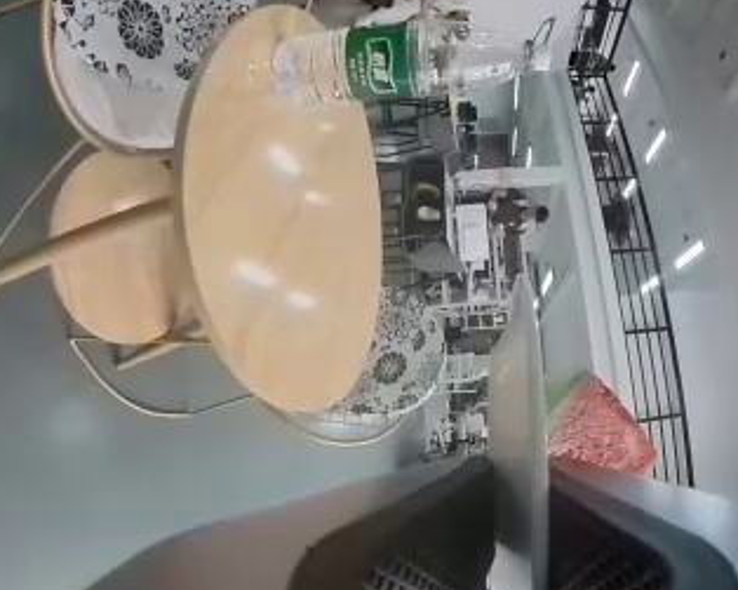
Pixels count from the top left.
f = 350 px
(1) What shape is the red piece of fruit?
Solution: It is roughly triangular, like a wedge.
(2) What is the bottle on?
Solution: The wooden table
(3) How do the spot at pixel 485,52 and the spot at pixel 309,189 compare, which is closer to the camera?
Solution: spot at pixel 485,52
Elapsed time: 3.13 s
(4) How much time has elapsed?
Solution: The elapsed time is 3.13 s.
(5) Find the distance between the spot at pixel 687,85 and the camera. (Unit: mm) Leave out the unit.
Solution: 3621
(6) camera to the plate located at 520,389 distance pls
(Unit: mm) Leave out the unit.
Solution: 89
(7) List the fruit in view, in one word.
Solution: Watermelon
